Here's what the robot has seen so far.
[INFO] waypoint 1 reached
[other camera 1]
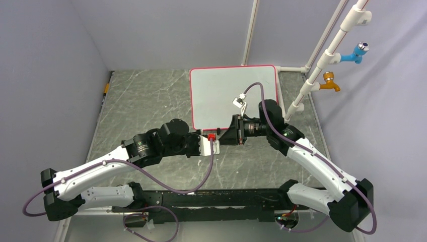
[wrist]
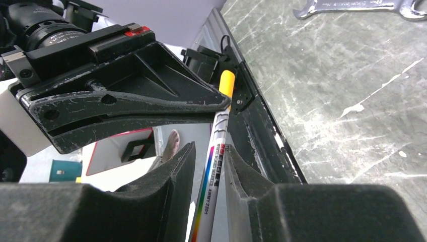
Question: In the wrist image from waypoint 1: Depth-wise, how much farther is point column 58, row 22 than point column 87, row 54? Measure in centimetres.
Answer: 2.9 cm

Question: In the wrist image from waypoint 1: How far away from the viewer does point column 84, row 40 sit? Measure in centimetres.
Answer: 14.8 cm

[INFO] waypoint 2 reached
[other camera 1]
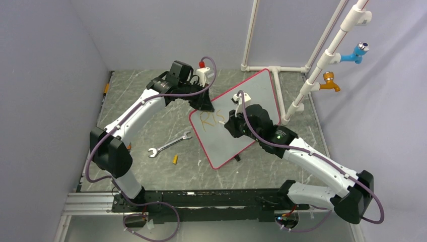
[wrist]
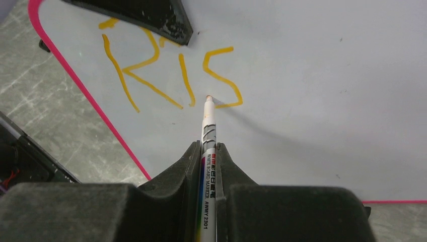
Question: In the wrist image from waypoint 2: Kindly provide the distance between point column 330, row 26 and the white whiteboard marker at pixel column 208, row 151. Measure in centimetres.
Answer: 10.7 cm

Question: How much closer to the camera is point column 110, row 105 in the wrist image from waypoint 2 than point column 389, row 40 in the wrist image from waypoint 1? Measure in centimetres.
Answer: 9.8 cm

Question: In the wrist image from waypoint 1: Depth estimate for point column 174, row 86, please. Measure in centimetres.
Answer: 16.5 cm

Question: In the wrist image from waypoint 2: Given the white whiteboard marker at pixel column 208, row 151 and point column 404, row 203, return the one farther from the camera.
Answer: Point column 404, row 203

